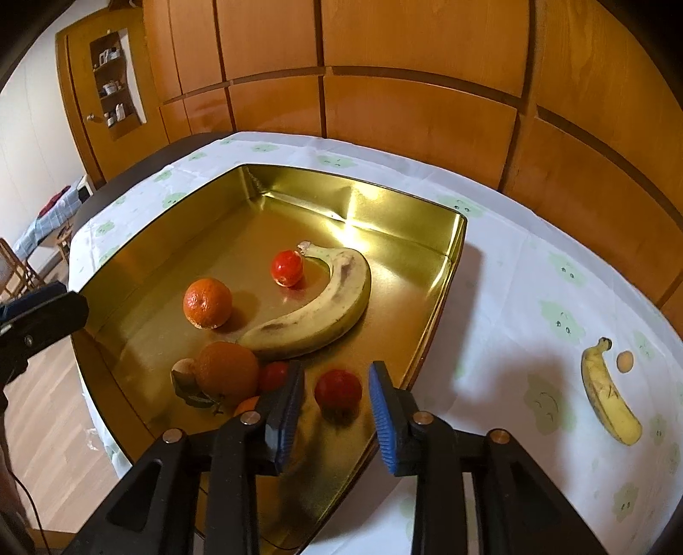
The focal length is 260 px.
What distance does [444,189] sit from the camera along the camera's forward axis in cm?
32.7

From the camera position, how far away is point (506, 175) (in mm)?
318

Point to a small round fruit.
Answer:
(624, 362)

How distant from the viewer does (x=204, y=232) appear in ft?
0.926

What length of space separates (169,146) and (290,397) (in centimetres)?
96.0

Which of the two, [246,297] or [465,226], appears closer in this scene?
[465,226]

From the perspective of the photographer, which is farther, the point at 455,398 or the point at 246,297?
the point at 246,297

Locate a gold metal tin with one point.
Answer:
(444, 273)

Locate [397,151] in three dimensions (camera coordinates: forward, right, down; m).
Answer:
(0.421, 0.112, -0.269)

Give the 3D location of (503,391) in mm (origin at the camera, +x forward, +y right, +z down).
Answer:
(160, 126, 70)

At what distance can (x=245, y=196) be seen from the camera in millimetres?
317

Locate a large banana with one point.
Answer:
(325, 312)

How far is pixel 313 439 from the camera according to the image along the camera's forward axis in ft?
0.480

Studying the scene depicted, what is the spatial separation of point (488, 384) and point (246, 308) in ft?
0.657

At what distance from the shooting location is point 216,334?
195mm

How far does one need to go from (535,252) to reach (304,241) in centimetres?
27.4

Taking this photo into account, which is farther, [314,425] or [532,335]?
[532,335]

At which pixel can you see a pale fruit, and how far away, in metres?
(182,372), 0.146 metres

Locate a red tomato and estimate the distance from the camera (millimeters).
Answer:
[338, 391], 136 millimeters

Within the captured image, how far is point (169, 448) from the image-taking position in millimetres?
57

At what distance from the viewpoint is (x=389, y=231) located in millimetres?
254

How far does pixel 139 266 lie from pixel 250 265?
0.130 m
